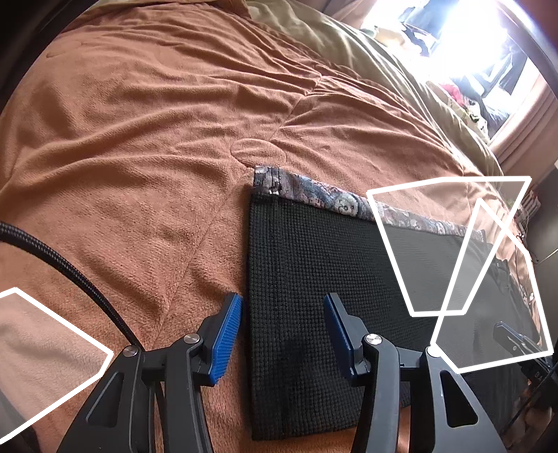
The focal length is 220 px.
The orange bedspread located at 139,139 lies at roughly 14.5 centimetres from the camera.
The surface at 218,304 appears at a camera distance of 11.4 centimetres.
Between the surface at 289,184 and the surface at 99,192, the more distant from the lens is the surface at 289,184.
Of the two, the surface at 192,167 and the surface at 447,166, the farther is the surface at 447,166.
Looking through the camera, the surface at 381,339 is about 7.4 centimetres away.
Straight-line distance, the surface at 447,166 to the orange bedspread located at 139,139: 50.2 centimetres.
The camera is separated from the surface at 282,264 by 13.9 centimetres.
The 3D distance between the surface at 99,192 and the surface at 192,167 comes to 8.0 centimetres.
